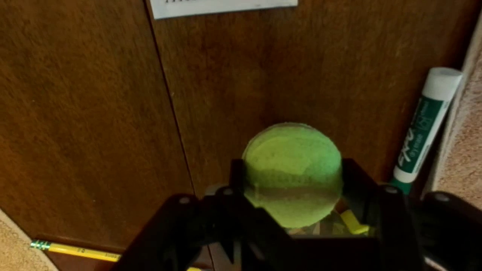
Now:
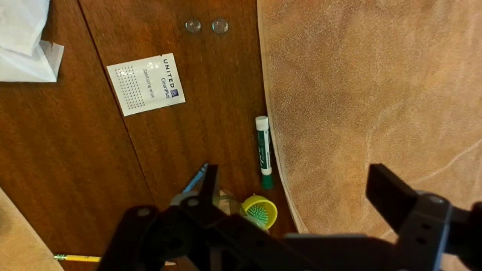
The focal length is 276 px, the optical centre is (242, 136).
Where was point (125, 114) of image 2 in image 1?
[156, 15]
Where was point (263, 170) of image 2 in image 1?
[400, 173]
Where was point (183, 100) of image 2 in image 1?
[292, 1]
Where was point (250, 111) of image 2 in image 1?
[423, 52]
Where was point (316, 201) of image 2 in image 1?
hidden
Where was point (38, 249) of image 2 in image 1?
[5, 231]
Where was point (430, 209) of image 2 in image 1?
on the gripper
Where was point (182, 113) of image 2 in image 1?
[281, 33]
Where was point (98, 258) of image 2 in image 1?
[100, 253]
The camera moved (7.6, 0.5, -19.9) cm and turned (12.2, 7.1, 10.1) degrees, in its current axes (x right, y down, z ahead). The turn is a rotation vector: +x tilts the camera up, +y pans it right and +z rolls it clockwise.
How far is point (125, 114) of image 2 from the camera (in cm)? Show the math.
Same point in image 1: (156, 15)
Lens distortion: small
Without the rotation = (156, 15) rotated by (-12.2, -7.1, -10.1) degrees = (109, 95)
Disparity in y = 95 - 114 = -19 px
Pixels from centre = 95 - 136 = -41 px
Depth = (focal length × move down - pixels from centre × move ahead) / disparity = (276 × 0.5 - (-41) × (-19.9)) / (-19) = (138 - 815.9) / (-19) = -677.9 / (-19) = 35.7 cm
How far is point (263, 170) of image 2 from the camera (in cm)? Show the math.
Same point in image 1: (400, 173)
Lens distortion: small
Without the rotation = (400, 173) rotated by (-12.2, -7.1, -10.1) degrees = (372, 205)
Disparity in x = 372 - 263 = 109 px
Pixels from centre = 372 - 242 = 130 px
Depth = (focal length × move right - pixels from centre × move ahead) / disparity = (276 × 7.6 - 130 × (-19.9)) / 109 = (2097.6 - (-2587)) / 109 = 4684.6 / 109 = 43.0 cm
